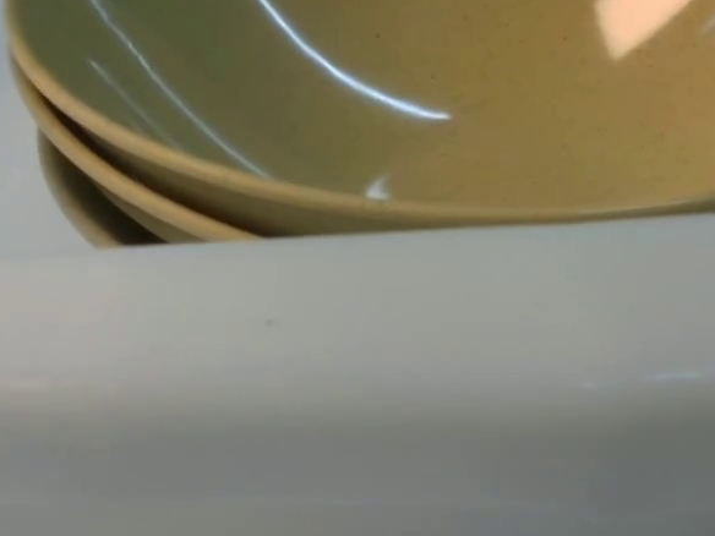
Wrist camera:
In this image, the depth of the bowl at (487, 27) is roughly 346 millimeters.
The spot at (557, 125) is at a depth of 332 millimeters.
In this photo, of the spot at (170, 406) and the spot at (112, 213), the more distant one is the spot at (112, 213).
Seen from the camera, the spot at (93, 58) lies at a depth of 274 millimeters.
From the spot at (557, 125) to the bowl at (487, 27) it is 40 millimeters.
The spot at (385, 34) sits 343 millimeters from the camera.
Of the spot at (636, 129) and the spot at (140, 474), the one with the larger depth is the spot at (636, 129).
